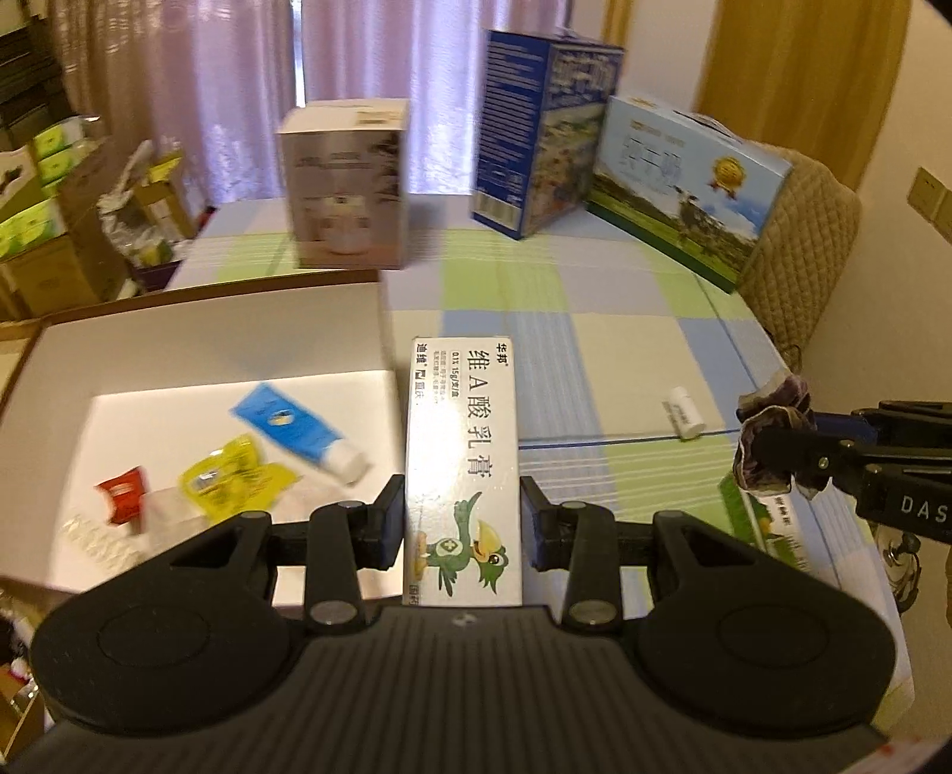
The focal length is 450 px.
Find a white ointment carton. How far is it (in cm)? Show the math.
Location: (463, 465)
Edge pixels: (405, 472), (518, 471)
Apparent span = sqrt((518 - 405)^2 + (472 - 471)^2) = 113 px
Real span ≈ 3.1 cm
Distance from the camera = focal length * real span / apparent span = 450 * 3.1 / 113 = 12.3 cm
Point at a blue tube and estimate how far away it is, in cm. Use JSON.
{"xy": [298, 432], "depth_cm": 34.0}
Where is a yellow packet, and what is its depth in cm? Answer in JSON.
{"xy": [229, 483], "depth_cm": 29.5}
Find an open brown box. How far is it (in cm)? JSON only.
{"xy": [197, 358], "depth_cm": 34.5}
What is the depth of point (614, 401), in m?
0.406
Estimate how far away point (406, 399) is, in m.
0.390
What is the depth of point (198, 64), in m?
0.980
